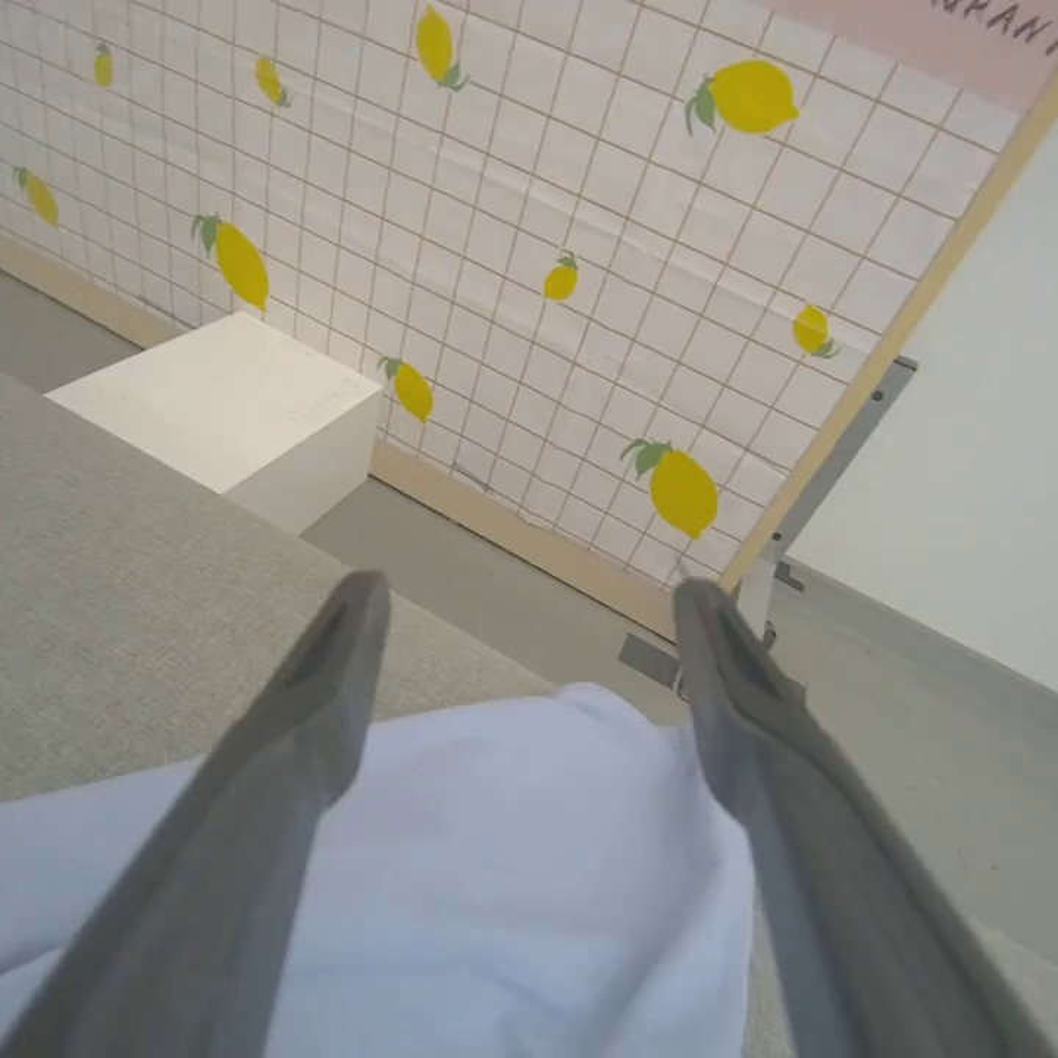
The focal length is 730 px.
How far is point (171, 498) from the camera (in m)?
0.37
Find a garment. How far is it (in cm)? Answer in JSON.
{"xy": [528, 886], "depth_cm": 27.0}
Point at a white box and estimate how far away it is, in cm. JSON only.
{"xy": [228, 401], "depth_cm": 78.6}
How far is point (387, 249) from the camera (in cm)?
78.3
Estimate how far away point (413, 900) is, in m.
0.25
